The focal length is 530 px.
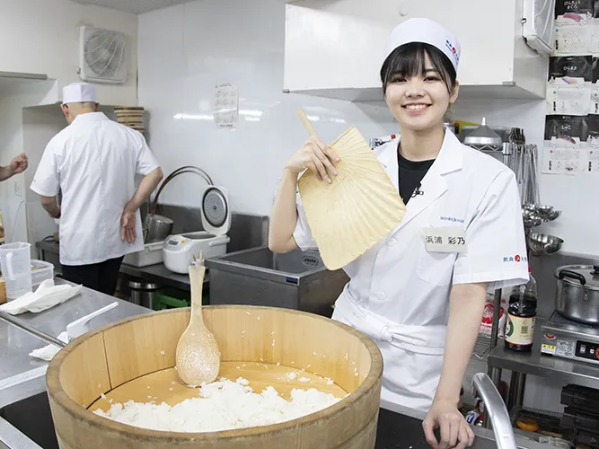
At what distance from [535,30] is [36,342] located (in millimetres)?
1764

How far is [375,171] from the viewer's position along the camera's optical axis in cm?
113

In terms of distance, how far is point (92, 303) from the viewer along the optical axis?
1.77 m

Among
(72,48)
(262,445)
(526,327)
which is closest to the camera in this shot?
(262,445)

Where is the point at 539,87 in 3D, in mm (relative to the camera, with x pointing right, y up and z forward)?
(938, 536, 2056)

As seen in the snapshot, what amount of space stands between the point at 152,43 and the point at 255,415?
11.6 feet

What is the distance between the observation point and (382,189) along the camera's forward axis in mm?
1129

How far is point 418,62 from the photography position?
1144 mm

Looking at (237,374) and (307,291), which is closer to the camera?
(237,374)

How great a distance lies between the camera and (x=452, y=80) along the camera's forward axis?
1177mm

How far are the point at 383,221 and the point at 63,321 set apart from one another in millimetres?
1043

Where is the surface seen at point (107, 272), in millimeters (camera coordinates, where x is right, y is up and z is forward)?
(-1082, -271, 3034)

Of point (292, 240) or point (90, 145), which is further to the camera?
point (90, 145)

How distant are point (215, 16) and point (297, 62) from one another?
1.40m

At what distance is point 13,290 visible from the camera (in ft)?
5.90

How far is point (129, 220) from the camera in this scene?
3.00 metres

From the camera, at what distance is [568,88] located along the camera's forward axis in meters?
2.09

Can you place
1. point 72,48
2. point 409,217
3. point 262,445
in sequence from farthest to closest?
point 72,48, point 409,217, point 262,445

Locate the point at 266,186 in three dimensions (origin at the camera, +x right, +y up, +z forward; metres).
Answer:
(-0.20, 0.23, 3.21)

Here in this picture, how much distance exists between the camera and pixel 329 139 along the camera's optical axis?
2874 millimetres

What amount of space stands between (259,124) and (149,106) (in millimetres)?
1133

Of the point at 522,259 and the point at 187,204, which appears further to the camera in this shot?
the point at 187,204

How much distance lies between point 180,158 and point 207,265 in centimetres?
126
